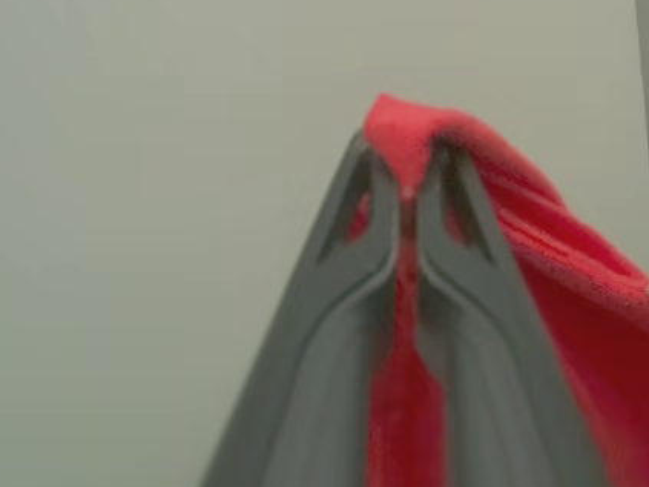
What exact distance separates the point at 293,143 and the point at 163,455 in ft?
0.79

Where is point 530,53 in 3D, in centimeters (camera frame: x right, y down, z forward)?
(13.6, -12.4, 47.3)

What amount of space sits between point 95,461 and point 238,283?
0.16 meters

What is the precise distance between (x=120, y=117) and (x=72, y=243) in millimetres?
88

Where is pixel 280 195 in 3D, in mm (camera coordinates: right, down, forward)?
(-28, -31, 494)

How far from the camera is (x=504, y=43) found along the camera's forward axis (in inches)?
18.48

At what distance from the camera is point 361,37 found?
1.507 feet

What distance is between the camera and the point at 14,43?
44.1 cm

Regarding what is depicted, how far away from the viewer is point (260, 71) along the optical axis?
46.1cm

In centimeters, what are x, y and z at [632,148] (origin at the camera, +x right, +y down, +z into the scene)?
(21.6, -6.5, 50.7)

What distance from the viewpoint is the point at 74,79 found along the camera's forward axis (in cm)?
45.2

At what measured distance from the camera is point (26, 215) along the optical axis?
18.94 inches

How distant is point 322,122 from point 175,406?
222 millimetres

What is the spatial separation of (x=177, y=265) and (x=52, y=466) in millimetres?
170

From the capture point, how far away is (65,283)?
1.644ft

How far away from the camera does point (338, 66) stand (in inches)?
18.30

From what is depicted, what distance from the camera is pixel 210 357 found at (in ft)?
1.75
